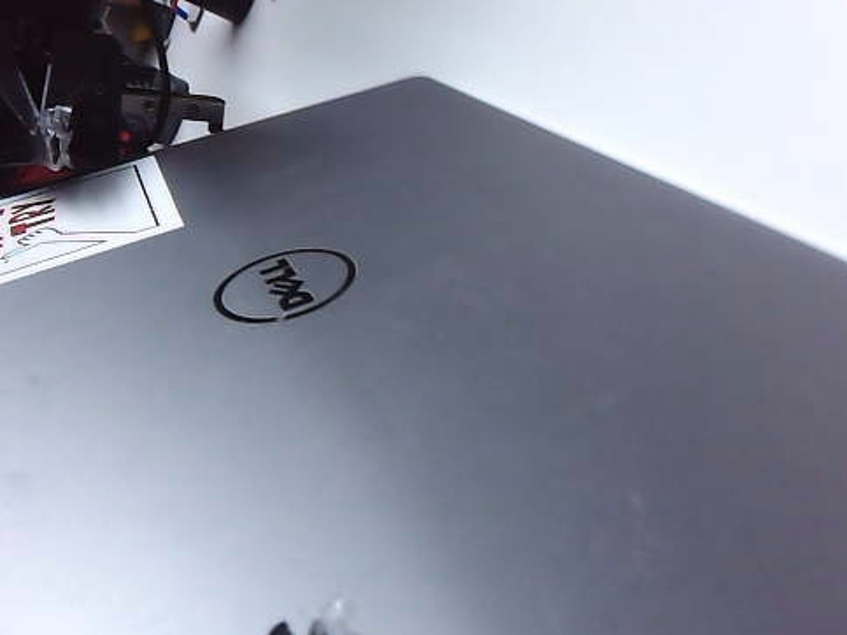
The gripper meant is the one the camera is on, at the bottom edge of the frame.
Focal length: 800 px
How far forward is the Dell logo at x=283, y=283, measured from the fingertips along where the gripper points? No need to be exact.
About 6 inches, forward only.
